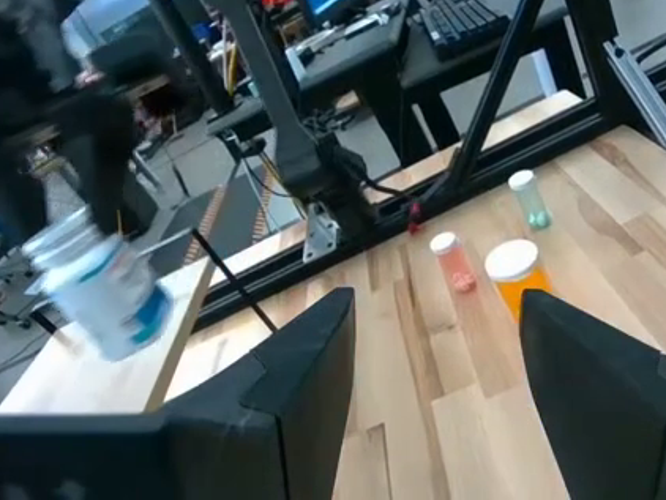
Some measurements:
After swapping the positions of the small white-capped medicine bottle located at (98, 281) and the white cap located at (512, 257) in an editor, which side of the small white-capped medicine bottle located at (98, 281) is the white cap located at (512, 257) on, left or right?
left
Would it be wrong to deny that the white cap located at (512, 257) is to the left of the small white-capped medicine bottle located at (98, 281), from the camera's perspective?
no
